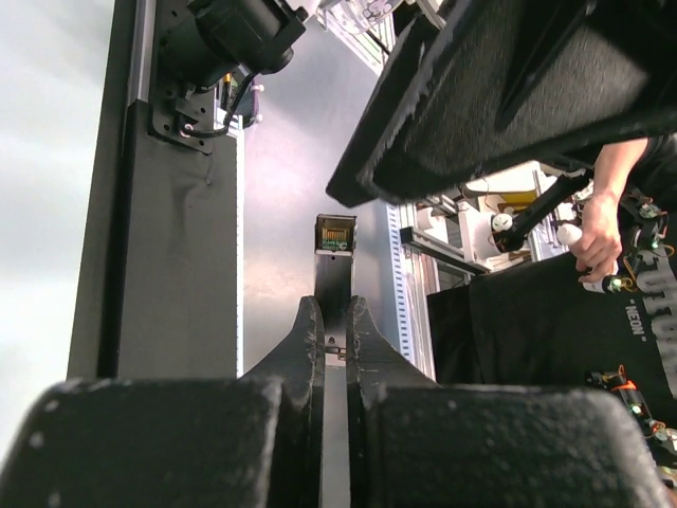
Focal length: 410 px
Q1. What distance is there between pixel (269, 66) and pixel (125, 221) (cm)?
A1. Straight-line distance, pixel (269, 66) to pixel (125, 221): 19.1 centimetres.

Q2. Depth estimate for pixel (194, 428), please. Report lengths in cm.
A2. From the viewpoint of this photo, pixel (194, 428) is 3.2 centimetres away.

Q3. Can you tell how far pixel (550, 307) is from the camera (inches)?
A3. Relative to the camera, pixel (550, 307) sits at a depth of 31.9 inches.

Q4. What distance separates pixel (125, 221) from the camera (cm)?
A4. From the viewpoint of this photo, pixel (125, 221) is 36.6 centimetres away.

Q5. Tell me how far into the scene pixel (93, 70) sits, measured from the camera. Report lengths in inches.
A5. The z-distance from the camera to pixel (93, 70) is 14.6 inches.

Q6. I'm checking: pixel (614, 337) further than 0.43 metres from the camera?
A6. yes

